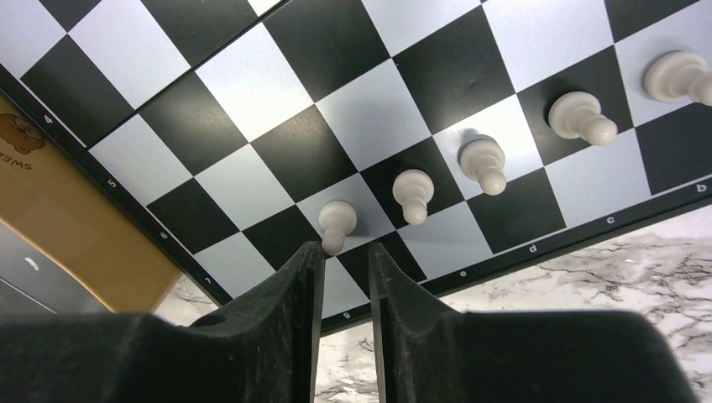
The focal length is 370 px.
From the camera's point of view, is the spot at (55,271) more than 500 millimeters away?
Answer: No.
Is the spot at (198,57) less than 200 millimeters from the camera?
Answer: Yes.
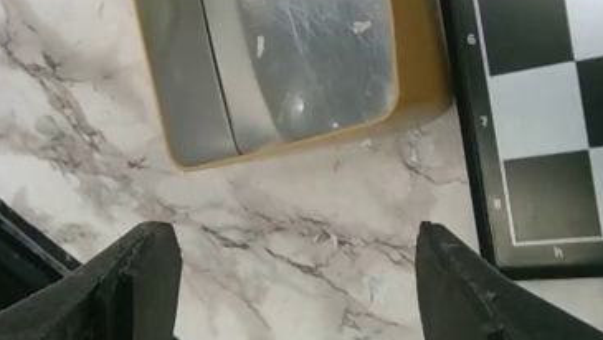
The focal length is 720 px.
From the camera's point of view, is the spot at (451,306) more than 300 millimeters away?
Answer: No.
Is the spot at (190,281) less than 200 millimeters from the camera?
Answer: No.
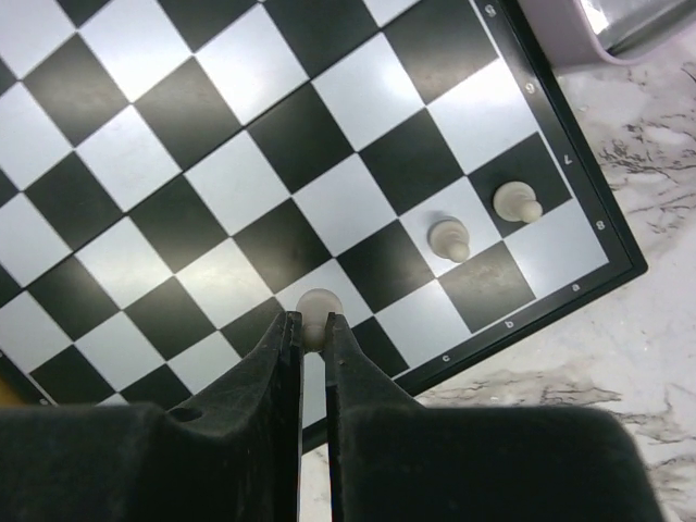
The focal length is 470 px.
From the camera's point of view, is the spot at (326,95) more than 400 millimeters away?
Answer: No.
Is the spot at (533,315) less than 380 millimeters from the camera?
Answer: Yes.
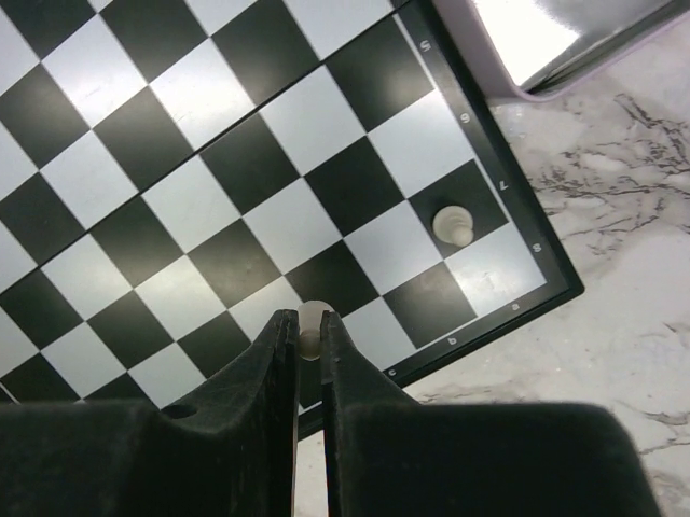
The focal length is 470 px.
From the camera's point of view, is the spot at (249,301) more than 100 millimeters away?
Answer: Yes.
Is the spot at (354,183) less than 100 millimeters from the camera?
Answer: No.
